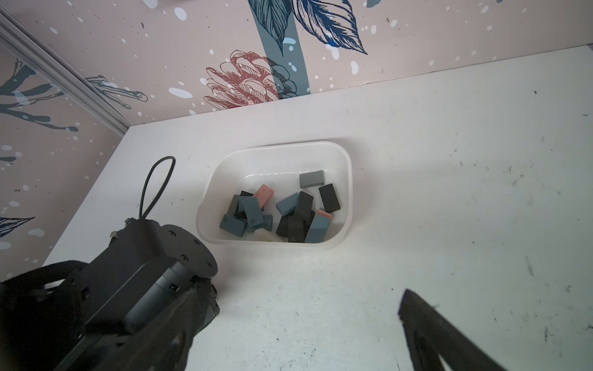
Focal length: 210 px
The blue eraser @ (231, 224) lies to the gripper's left.
Taken left-right from the claw, the black eraser @ (326, 191) is located 0.048 metres right.
Along the gripper's pointing direction, the blue eraser @ (231, 224) lies ahead of the fingertips by 0.236 metres.
In the gripper's forward direction, the gap from the tips to the black eraser @ (326, 191) measures 0.257 metres.
